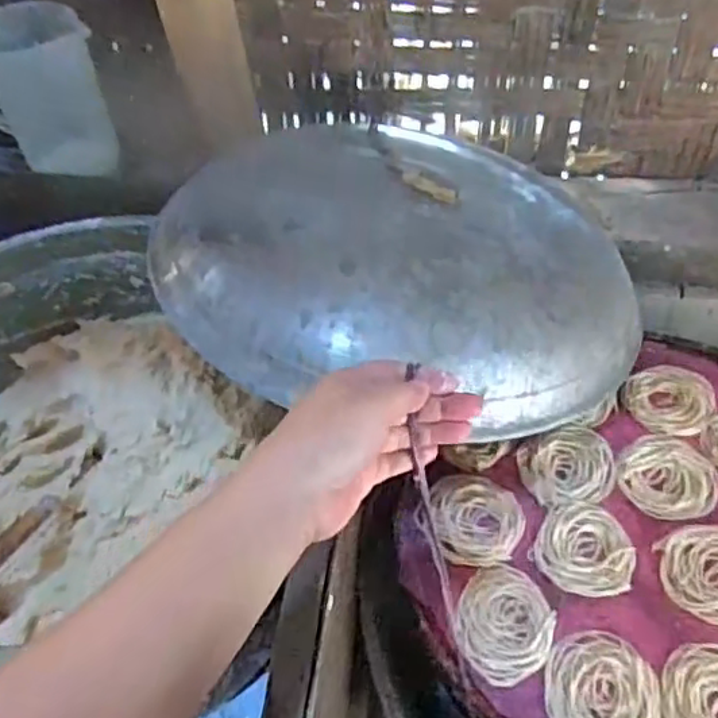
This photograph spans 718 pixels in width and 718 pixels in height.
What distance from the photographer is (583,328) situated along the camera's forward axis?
0.605 m

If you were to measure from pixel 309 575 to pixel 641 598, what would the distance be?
26.2 cm

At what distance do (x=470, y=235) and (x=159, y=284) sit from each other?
10.25 inches

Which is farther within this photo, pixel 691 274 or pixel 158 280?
pixel 691 274

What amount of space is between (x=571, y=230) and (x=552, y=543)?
28.6 cm

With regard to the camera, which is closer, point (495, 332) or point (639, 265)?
point (495, 332)

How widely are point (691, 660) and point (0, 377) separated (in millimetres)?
675

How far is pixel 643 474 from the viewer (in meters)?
0.620

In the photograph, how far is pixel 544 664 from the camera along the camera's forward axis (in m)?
0.538

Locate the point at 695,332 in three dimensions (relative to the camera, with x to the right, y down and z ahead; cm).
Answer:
(38.6, -3.0, 84.5)

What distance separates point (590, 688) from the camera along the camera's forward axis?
526 millimetres

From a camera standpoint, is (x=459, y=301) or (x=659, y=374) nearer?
(x=459, y=301)

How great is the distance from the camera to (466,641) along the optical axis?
55.2cm

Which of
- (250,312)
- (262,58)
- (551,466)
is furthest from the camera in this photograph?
(262,58)

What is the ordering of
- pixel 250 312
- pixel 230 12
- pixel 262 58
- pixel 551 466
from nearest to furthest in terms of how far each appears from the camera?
pixel 250 312 → pixel 551 466 → pixel 230 12 → pixel 262 58

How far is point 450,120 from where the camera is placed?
0.865 metres

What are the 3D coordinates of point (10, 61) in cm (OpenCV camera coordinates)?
(-35.9, -30.7, 80.0)

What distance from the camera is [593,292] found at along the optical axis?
636mm

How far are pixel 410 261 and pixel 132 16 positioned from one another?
1.522ft

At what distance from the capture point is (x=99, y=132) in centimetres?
87.9

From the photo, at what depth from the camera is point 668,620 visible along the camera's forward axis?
549 mm

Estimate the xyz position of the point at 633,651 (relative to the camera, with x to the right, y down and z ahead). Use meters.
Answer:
(0.195, 0.207, 0.533)

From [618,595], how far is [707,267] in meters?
0.413
